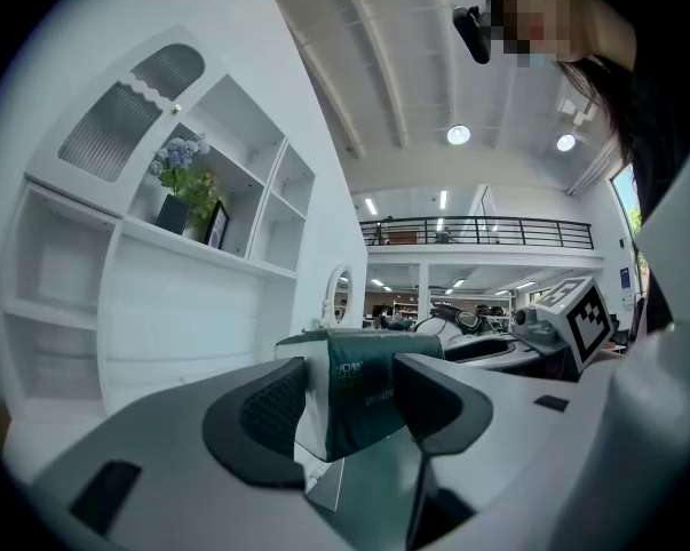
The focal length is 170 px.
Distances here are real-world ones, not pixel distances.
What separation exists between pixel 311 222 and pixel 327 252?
0.341 m

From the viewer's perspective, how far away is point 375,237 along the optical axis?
4.804 meters

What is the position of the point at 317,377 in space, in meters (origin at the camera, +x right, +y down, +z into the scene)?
(-0.015, 0.056, 0.086)

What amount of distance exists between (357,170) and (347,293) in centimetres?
471.7

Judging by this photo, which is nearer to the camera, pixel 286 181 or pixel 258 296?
pixel 258 296

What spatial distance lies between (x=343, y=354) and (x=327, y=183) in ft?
5.790

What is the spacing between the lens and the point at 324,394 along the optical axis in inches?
3.19

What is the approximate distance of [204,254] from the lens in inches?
19.82

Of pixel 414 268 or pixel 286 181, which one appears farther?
pixel 414 268

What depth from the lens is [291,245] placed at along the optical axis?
2.903 ft

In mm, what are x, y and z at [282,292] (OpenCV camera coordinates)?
(-325, 86, 860)

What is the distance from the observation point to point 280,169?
89.0 centimetres

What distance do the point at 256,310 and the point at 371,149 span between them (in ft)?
18.461

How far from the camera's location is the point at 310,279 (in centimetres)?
134.4

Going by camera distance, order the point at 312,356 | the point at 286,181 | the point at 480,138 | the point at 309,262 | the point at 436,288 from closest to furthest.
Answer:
1. the point at 312,356
2. the point at 286,181
3. the point at 309,262
4. the point at 480,138
5. the point at 436,288

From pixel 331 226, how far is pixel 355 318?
3.956ft

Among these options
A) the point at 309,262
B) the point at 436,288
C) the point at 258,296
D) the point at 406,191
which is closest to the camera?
the point at 258,296

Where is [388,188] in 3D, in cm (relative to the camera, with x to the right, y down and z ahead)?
(131.2, -265.1, 480.1)

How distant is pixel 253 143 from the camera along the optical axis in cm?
69.7

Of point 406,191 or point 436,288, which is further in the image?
point 436,288

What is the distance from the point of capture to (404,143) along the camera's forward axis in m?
4.128

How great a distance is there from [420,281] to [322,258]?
3.213m

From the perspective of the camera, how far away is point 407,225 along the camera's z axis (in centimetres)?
450.4
